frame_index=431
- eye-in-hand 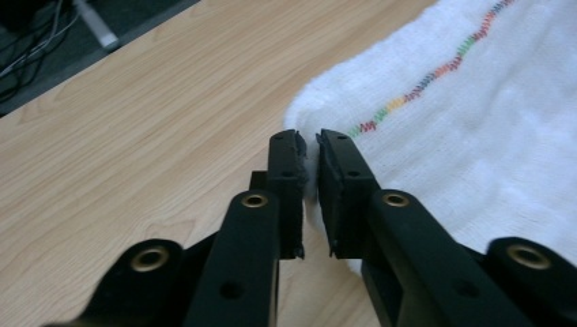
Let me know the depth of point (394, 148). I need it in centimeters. 12.3
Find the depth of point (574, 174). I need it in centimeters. 14.9
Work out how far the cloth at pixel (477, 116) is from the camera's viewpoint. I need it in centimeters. 15.0
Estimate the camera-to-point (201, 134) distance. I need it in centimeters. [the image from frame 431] 19.9
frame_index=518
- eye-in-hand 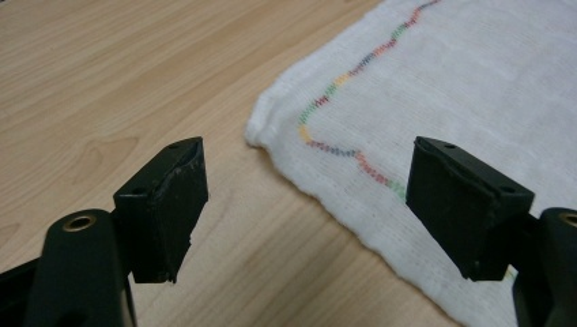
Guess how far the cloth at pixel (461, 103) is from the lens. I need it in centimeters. 16.9
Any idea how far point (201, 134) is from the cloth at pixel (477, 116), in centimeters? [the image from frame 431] 16.3
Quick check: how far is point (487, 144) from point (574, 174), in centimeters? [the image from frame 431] 4.3
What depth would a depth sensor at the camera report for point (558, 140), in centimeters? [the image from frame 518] 15.5
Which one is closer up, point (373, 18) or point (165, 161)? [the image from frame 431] point (165, 161)
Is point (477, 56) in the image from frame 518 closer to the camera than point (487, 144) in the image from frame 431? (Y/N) N.
